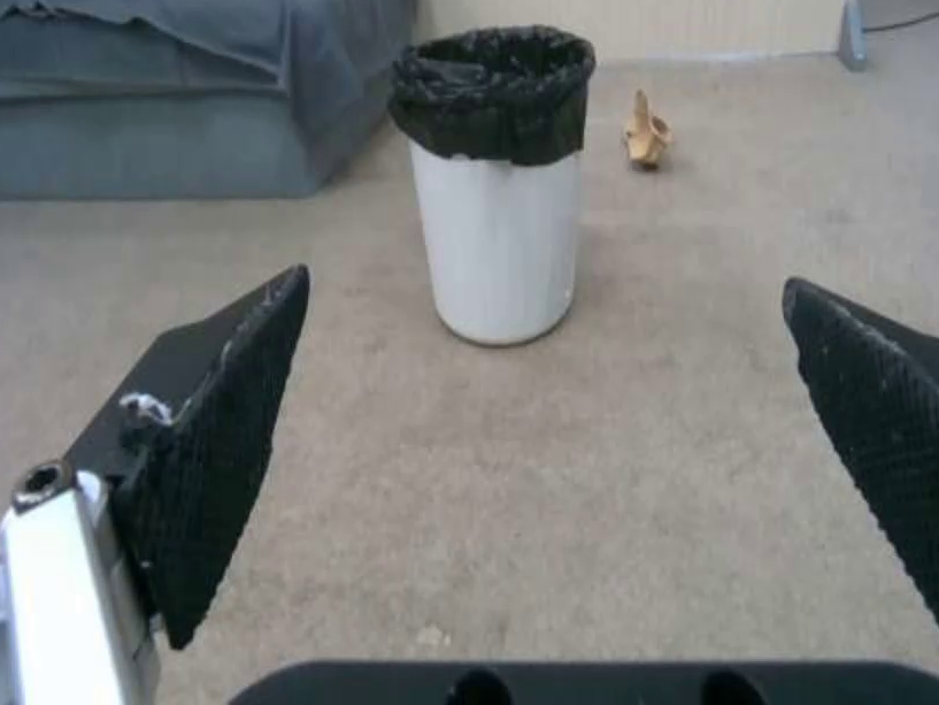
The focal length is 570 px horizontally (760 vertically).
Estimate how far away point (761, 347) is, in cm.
67.2
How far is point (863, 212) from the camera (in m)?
0.890
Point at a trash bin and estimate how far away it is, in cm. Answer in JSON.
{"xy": [490, 102], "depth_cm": 57.8}
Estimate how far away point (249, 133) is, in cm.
107.2
